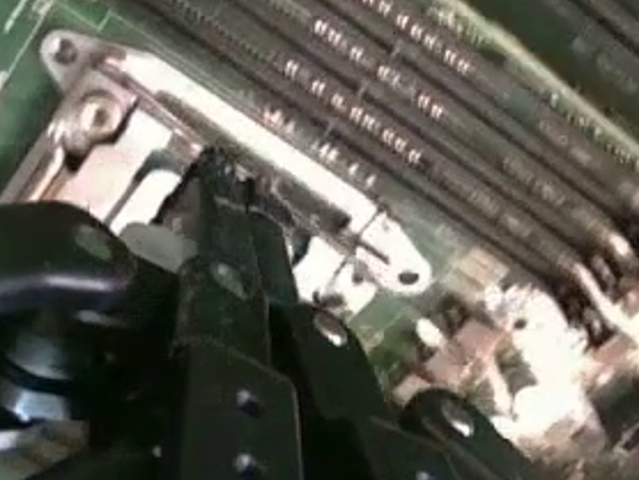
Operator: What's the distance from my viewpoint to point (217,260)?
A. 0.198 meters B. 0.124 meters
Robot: B
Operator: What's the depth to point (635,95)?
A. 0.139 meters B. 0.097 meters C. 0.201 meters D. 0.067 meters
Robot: C
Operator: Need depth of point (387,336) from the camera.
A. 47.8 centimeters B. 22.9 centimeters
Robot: B
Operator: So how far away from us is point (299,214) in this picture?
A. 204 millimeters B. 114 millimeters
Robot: A
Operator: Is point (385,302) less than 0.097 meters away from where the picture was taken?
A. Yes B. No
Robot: B
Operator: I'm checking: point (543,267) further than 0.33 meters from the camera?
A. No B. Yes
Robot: A
